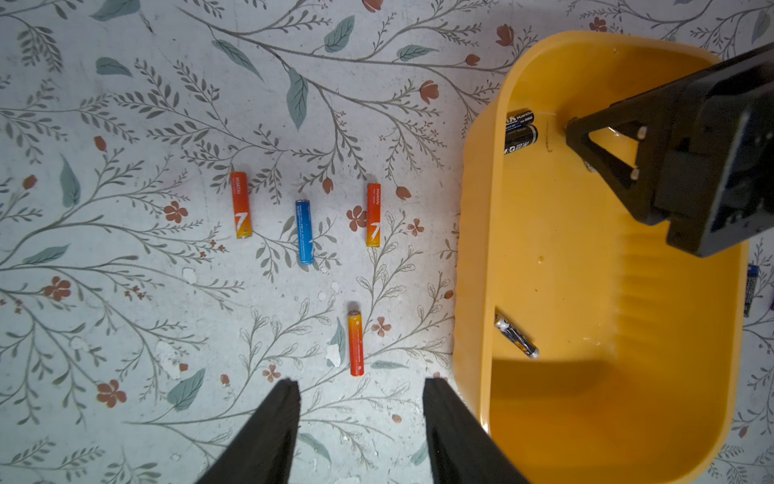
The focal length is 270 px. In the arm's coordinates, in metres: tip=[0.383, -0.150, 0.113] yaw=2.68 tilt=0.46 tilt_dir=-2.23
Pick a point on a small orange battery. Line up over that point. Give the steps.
Small orange battery: at (356, 320)
Spot straight below the gripper: (355, 310)
Gap right in the picture ~ 0.000 m
Gap up in the picture ~ -0.005 m
Picture right, in the arm's axes = (cos(yaw), sin(yaw)) = (cos(2.68), sin(2.68)) = (-0.895, 0.445)
Picture up, in the arm's axes = (-sin(yaw), cos(yaw)) = (-0.445, -0.895)
Move = gap right * picture right + gap up * picture up = 0.000 * (-0.895, 0.445) + (-0.005) * (-0.445, -0.895) = (0.002, 0.004) m
Goal = tip + move = (0.383, -0.150) + (0.002, 0.004) = (0.385, -0.146) m
Length of the move = sqrt(0.002**2 + 0.004**2) = 0.004 m
Already lined up (within 0.02 m)? 0.004 < 0.02, so yes
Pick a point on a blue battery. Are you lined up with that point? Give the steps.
Blue battery: at (302, 204)
Spot straight below the gripper: (355, 310)
Gap right in the picture ~ -0.037 m
Gap up in the picture ~ 0.072 m
Picture right, in the arm's axes = (cos(yaw), sin(yaw)) = (cos(2.68), sin(2.68)) = (-0.895, 0.445)
Picture up, in the arm's axes = (-sin(yaw), cos(yaw)) = (-0.445, -0.895)
Move = gap right * picture right + gap up * picture up = -0.037 * (-0.895, 0.445) + 0.072 * (-0.445, -0.895) = (0.001, -0.081) m
Goal = tip + move = (0.383, -0.150) + (0.001, -0.081) = (0.384, -0.231) m
Length of the move = sqrt(0.001**2 + (-0.081)**2) = 0.081 m
Lined up (within 0.02 m)? 0.081 >= 0.02, so no
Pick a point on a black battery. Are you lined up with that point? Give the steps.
Black battery: at (520, 136)
Spot straight below the gripper: (355, 310)
Gap right in the picture ~ 0.122 m
Gap up in the picture ~ 0.121 m
Picture right, in the arm's axes = (cos(yaw), sin(yaw)) = (cos(2.68), sin(2.68)) = (-0.895, 0.445)
Picture up, in the arm's axes = (-sin(yaw), cos(yaw)) = (-0.445, -0.895)
Move = gap right * picture right + gap up * picture up = 0.122 * (-0.895, 0.445) + 0.121 * (-0.445, -0.895) = (-0.163, -0.054) m
Goal = tip + move = (0.383, -0.150) + (-0.163, -0.054) = (0.220, -0.204) m
Length of the move = sqrt((-0.163)**2 + (-0.054)**2) = 0.172 m
Lined up (within 0.02 m)? 0.172 >= 0.02, so no
